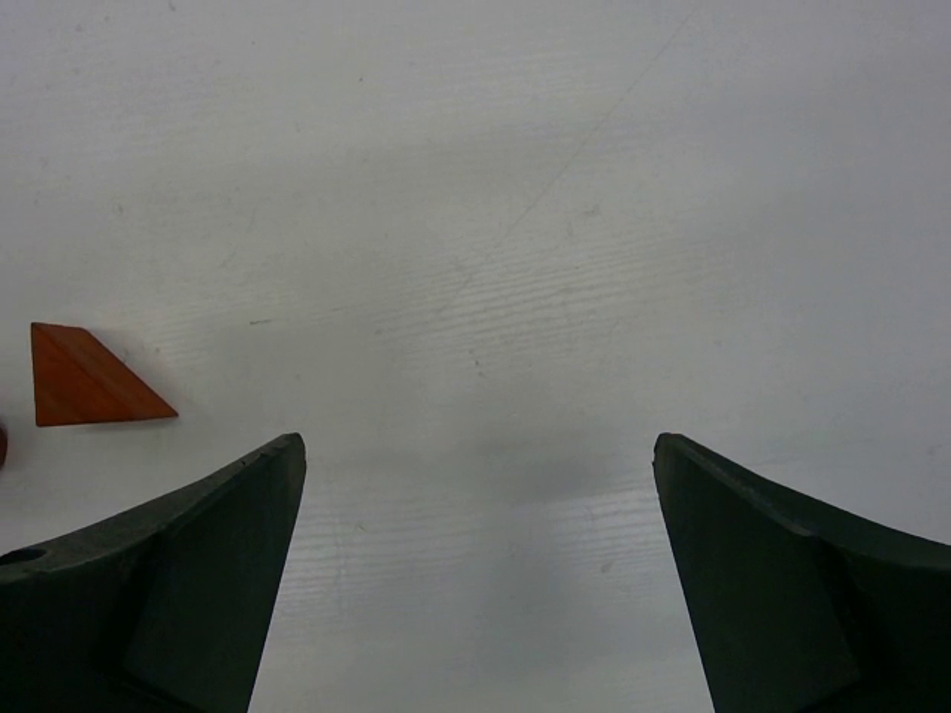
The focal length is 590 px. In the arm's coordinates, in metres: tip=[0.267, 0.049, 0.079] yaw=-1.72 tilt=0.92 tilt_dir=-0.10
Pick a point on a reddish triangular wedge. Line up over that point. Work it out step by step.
Reddish triangular wedge: pixel (83, 385)
Spot straight below the gripper: (499, 419)
Error right in the picture ≈ -0.162 m
Error up in the picture ≈ 0.014 m
Picture right, in the arm's axes = (cos(yaw), sin(yaw)) = (cos(-1.72), sin(-1.72)) = (-0.149, -0.989)
Picture up, in the arm's axes = (-sin(yaw), cos(yaw)) = (0.989, -0.149)
Move = error right * picture right + error up * picture up = -0.162 * (-0.149, -0.989) + 0.014 * (0.989, -0.149) = (0.038, 0.158) m
Target = tip + move = (0.267, 0.049) + (0.038, 0.158) = (0.305, 0.207) m
Distance to move = sqrt(0.038^2 + 0.158^2) = 0.163 m
Lined up already (within 0.02 m)? 0.163 >= 0.02, so no
